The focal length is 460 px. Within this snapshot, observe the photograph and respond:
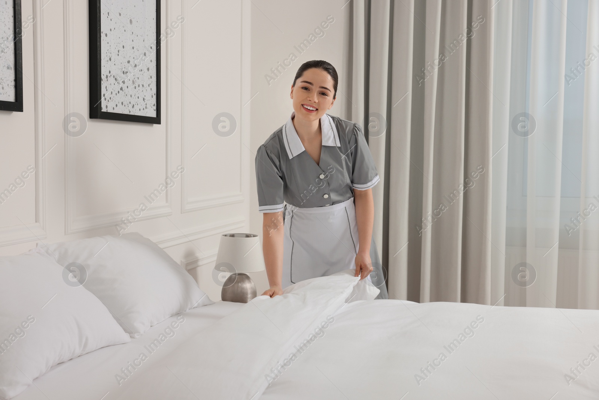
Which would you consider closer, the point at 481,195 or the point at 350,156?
the point at 350,156

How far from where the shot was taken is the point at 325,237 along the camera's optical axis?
2.02 metres

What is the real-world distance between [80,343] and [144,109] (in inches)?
40.9

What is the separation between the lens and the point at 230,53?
2594mm

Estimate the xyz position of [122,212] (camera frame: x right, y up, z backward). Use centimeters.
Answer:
(-70, -5, -181)

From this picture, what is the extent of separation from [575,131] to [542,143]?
0.66ft

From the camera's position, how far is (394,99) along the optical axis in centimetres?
303

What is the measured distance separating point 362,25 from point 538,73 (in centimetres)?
113

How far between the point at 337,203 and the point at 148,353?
1030mm

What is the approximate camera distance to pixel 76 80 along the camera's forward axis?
5.21 feet

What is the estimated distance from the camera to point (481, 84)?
9.50ft

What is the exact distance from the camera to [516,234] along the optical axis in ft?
9.68

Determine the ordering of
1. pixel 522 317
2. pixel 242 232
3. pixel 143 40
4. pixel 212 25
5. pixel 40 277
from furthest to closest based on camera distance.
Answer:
pixel 242 232
pixel 212 25
pixel 143 40
pixel 522 317
pixel 40 277

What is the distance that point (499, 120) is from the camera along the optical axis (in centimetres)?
290

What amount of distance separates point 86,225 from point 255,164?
0.68 m

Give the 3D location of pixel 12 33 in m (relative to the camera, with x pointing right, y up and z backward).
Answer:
(-0.83, 0.48, -1.34)

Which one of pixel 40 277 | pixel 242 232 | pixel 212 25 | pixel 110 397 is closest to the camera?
pixel 110 397

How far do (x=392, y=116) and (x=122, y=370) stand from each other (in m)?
2.38

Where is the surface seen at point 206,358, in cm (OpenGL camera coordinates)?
(-20, -33, -97)

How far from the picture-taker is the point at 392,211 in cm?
305

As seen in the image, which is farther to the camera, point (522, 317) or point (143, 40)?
point (143, 40)

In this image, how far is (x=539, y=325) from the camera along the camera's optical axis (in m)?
1.35

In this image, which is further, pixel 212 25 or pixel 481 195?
pixel 481 195
